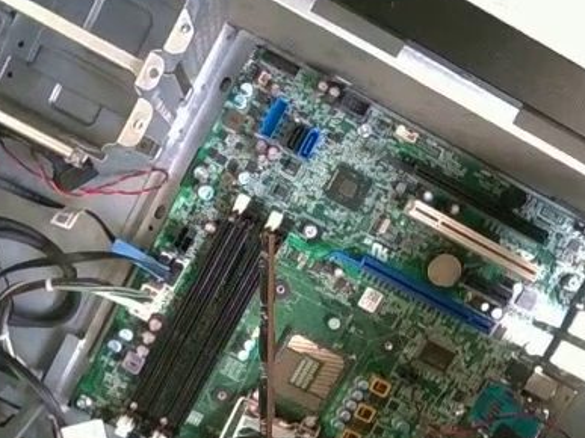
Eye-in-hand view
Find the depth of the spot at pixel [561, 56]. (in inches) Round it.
Looks like 8in.
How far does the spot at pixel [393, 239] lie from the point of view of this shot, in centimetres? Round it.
36cm, roughly.
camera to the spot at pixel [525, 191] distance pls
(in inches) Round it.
Close to 15in.
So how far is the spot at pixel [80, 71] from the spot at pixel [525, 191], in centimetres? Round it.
Estimated: 28cm.
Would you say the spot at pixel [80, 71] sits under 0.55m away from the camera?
Yes.
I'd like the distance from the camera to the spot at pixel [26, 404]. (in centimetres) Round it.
Its depth is about 32cm.
